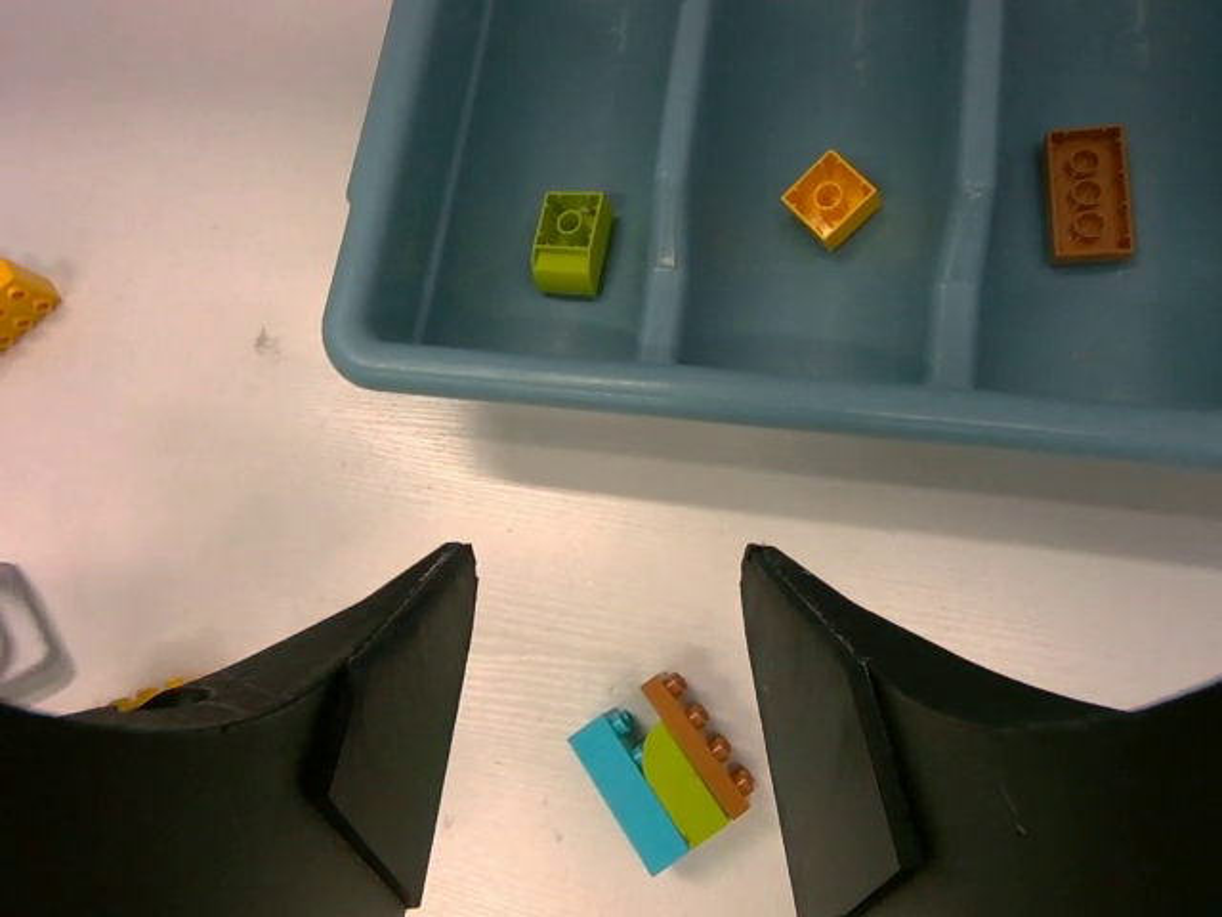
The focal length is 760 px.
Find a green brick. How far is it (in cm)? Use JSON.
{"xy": [571, 243], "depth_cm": 37.8}
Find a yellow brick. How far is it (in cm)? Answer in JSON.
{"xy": [831, 197], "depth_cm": 35.8}
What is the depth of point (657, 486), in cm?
36.3
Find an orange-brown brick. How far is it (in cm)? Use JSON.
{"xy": [1091, 190], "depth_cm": 34.2}
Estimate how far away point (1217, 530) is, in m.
0.31
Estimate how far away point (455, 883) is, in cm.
34.0
